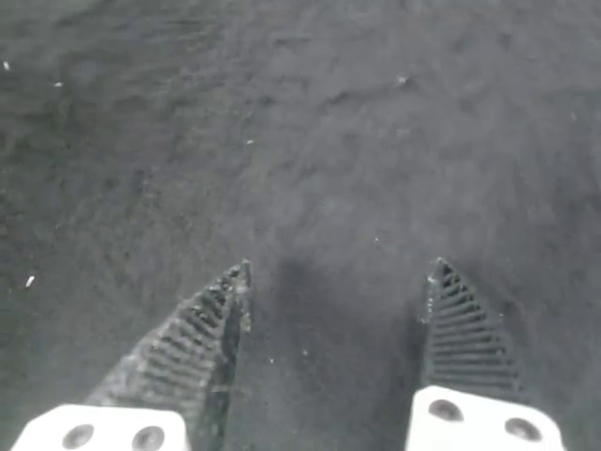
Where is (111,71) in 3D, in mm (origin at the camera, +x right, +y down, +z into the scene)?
(-57, -45, 132)

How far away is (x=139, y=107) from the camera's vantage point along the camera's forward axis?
0.133m

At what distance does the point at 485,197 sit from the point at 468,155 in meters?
0.015

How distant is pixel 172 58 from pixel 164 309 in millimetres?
78

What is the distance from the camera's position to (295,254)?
13.7 centimetres

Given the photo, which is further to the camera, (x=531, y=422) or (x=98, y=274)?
(x=98, y=274)

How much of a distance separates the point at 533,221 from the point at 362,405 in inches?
3.23

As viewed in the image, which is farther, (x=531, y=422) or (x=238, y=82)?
(x=238, y=82)

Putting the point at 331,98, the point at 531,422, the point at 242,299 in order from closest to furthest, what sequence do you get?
1. the point at 531,422
2. the point at 242,299
3. the point at 331,98

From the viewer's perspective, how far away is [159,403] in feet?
0.260

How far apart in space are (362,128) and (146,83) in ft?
0.227

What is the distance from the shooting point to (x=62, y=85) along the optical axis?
0.131 m

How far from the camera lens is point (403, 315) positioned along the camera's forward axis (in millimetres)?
139

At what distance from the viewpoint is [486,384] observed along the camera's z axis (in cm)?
8.5

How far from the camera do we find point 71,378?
0.135 meters

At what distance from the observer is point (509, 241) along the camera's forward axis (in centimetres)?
14.0

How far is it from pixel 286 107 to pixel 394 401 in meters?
0.101

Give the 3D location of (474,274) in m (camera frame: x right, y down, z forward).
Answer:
(0.058, 0.018, 0.139)

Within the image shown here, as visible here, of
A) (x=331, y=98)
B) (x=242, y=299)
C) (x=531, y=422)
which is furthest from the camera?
(x=331, y=98)

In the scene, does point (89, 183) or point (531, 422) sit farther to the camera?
point (89, 183)

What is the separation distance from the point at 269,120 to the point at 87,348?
9.2cm

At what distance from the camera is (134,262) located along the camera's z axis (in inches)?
5.30

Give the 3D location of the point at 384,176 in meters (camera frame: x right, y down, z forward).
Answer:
(0.029, -0.014, 0.137)
